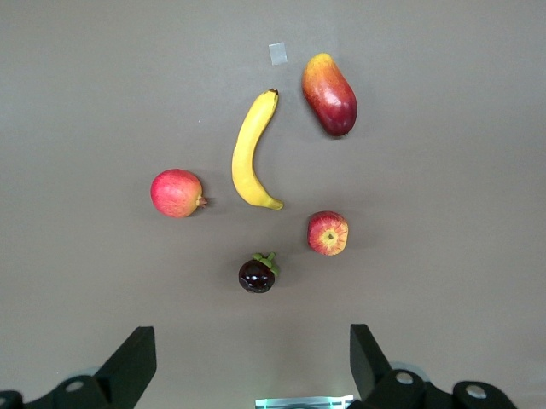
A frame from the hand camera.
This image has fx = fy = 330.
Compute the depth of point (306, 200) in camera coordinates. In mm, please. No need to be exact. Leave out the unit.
561
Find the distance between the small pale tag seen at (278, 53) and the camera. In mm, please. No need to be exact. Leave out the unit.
505
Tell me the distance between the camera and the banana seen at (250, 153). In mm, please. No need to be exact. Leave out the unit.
512
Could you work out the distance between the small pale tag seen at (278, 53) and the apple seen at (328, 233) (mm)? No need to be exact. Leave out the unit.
287
